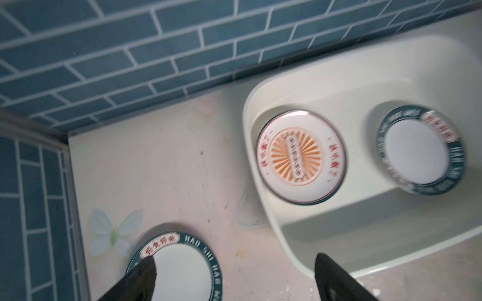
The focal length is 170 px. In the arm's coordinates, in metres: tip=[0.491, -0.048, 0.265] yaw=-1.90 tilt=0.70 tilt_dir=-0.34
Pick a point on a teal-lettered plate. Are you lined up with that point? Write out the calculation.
Teal-lettered plate: at (189, 277)
Spot straight below the gripper: (231, 222)
Offset right in the picture ~ -0.077 m
Offset up in the picture ~ -0.092 m
Picture right, in the arm's axes = (cos(yaw), sin(yaw)) = (cos(-1.90), sin(-1.90)) = (-0.323, -0.946)
Picture up, in the arm's axes = (-sin(yaw), cos(yaw)) = (0.946, -0.323)
Move = offset right * picture right + offset up * picture up = -0.077 * (-0.323, -0.946) + (-0.092) * (0.946, -0.323) = (-0.062, 0.103) m
New position = tip + move = (0.491, -0.048) + (-0.062, 0.103) = (0.429, 0.055) m
Distance to move = sqrt((-0.062)**2 + 0.103**2) = 0.120 m
Lined up (within 0.02 m)? 0.120 >= 0.02, so no
